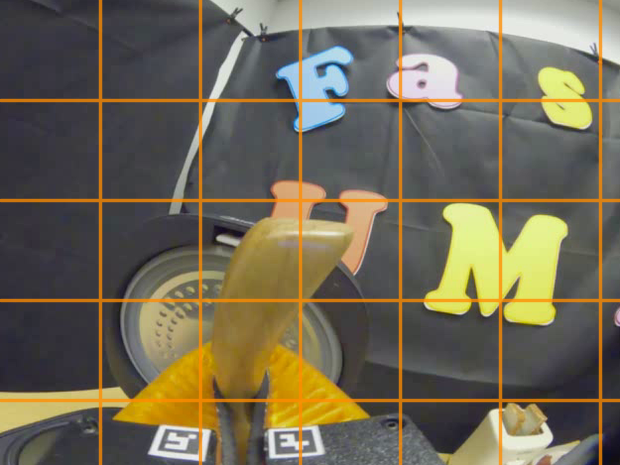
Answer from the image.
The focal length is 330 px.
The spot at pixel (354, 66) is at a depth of 915 mm.
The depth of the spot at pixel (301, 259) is 93 mm.
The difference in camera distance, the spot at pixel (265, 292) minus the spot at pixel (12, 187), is -463 mm.
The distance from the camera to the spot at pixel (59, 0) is 478 mm.
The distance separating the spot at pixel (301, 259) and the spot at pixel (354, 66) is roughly 1041 mm.
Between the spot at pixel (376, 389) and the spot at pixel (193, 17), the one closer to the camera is the spot at pixel (376, 389).
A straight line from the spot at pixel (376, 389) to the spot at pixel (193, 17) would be 1539 mm long.
